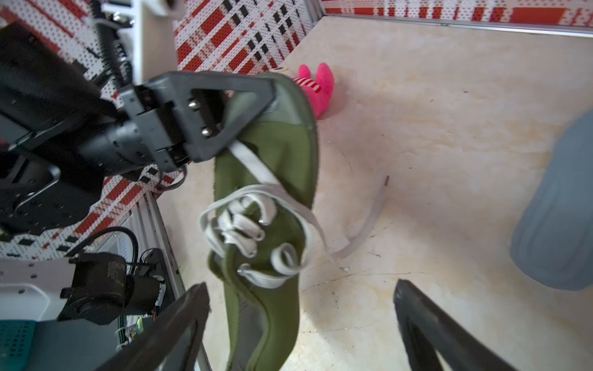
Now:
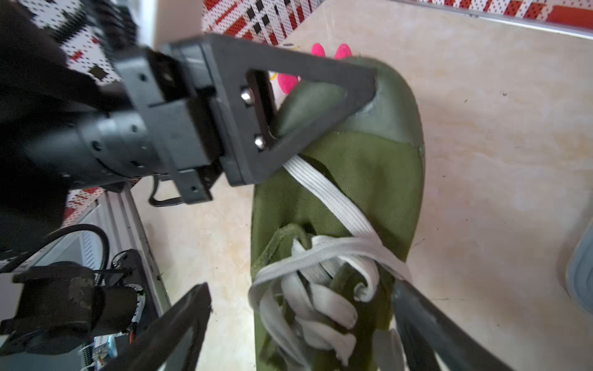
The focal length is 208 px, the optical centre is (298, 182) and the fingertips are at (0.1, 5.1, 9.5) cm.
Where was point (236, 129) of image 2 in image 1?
[189, 125]
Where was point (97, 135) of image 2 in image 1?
[116, 137]
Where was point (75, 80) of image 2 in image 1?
[104, 104]
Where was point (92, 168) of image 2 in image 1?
[115, 159]
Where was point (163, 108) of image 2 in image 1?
[143, 115]
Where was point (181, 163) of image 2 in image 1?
[157, 146]
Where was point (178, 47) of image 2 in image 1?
[153, 80]
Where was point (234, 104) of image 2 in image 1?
[186, 110]
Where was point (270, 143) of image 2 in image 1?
[216, 133]
